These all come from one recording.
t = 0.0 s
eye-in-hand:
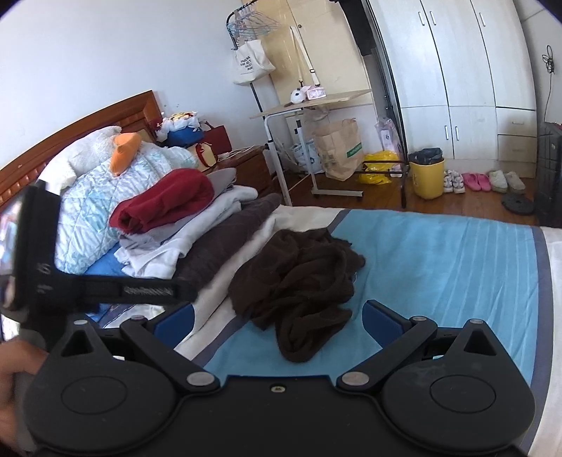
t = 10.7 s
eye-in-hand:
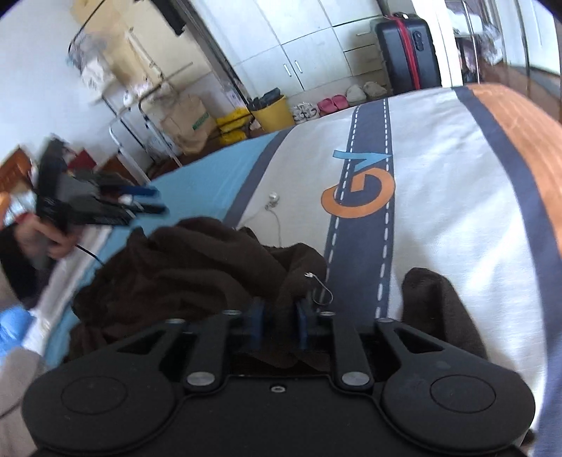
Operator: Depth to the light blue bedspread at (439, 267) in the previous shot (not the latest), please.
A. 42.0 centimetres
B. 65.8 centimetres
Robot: A
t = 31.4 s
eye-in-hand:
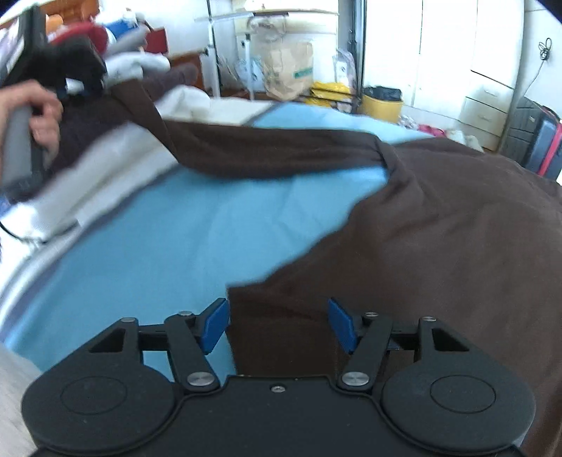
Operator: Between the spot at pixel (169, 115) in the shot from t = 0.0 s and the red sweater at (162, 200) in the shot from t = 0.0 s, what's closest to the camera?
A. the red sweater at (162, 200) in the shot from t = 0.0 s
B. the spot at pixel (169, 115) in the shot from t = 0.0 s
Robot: A
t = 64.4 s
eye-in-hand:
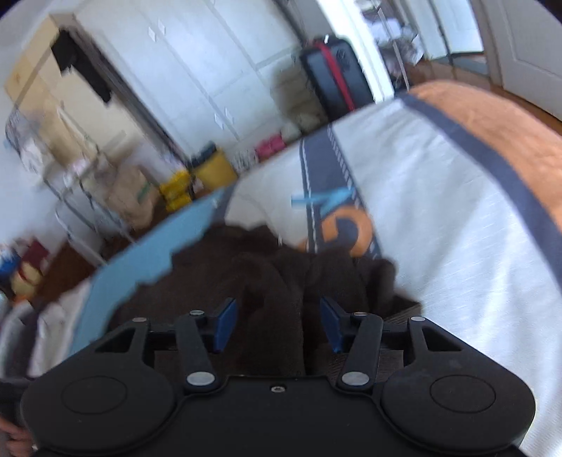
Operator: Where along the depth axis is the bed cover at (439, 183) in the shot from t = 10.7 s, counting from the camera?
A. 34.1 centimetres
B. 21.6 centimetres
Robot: B
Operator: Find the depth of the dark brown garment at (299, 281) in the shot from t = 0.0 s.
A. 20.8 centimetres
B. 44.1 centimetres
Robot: B
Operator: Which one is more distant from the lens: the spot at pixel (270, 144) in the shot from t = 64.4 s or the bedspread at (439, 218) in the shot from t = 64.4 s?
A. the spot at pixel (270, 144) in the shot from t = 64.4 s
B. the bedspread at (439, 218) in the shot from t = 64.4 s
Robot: A
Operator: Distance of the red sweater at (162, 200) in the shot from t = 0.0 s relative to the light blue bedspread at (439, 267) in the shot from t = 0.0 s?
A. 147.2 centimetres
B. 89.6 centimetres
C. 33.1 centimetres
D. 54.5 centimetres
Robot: D
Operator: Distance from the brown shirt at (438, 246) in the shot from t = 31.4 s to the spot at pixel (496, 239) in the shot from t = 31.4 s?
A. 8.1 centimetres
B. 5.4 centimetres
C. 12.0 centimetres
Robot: A
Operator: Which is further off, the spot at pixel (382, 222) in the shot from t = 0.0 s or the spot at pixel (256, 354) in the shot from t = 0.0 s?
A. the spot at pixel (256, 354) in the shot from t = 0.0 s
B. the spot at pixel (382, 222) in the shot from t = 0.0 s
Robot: B
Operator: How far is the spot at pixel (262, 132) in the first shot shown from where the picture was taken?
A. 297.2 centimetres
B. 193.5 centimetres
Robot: B
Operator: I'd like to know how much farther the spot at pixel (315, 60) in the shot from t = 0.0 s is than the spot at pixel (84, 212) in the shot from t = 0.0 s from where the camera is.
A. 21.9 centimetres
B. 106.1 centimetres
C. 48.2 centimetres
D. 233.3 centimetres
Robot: B
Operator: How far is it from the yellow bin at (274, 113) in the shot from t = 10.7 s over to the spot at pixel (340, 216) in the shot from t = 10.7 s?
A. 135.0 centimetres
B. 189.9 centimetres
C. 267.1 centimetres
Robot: A
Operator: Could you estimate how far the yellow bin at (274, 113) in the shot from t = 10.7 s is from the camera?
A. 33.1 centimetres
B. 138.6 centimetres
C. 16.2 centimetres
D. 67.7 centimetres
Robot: B
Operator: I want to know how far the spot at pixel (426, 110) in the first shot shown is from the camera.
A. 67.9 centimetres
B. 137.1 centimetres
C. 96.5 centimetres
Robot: B
